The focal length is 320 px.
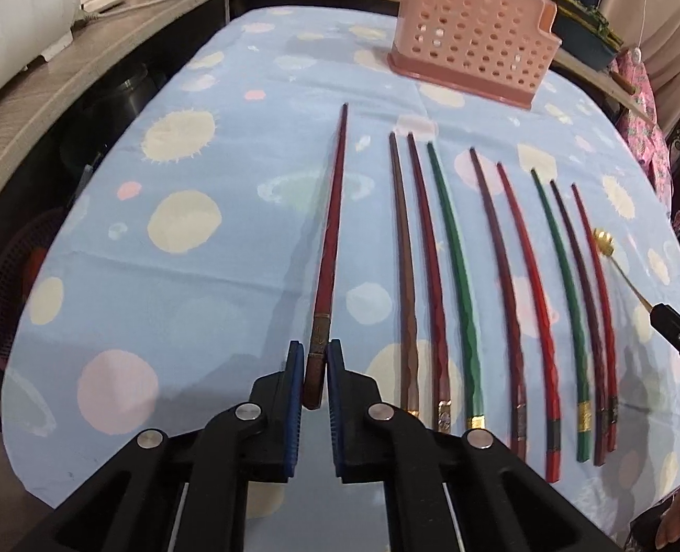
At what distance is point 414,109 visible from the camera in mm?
262

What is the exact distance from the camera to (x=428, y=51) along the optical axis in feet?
0.879

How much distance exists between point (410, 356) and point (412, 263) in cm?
5.5

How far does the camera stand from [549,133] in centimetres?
29.1

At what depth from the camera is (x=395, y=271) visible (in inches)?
7.10

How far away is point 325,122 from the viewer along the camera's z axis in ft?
0.774

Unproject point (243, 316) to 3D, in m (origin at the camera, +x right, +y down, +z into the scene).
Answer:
(-0.049, 0.021, 0.157)

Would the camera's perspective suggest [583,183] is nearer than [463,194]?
No

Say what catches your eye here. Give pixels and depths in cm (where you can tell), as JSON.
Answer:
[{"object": "dark red chopstick", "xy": [332, 230], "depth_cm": 18.0}, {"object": "desk", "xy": [230, 261], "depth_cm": 17.0}, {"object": "spoon", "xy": [603, 239]}, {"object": "pink perforated plastic utensil basket", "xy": [471, 52], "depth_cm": 26.1}]

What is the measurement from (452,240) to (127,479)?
198 mm

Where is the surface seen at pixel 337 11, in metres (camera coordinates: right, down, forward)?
(0.007, -0.445, 0.408)

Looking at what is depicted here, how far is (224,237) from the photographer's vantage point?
177mm

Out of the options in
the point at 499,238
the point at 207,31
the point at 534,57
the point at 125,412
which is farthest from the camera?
the point at 207,31

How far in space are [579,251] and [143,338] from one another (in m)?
0.307

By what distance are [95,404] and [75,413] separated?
16mm

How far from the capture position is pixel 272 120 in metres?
0.231

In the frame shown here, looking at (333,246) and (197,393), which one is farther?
(333,246)

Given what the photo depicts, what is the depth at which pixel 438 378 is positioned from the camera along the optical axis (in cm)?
15.4
